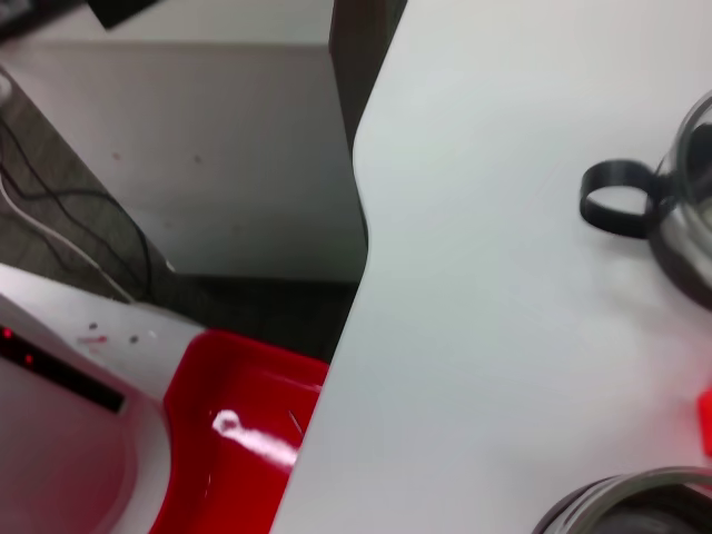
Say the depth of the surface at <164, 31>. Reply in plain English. The distance from the camera to the surface at <164, 31> is 57.8 cm.
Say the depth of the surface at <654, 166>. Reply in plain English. The distance from the camera to the surface at <654, 166> is 26.4 cm.
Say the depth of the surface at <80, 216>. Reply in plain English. The distance from the camera to the surface at <80, 216> is 118.4 cm.
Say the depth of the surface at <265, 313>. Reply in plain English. The distance from the camera to the surface at <265, 313> is 106.5 cm.
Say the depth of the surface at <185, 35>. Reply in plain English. The distance from the camera to the surface at <185, 35> is 57.3 cm.
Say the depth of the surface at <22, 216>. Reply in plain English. The distance from the camera to the surface at <22, 216> is 120.3 cm.
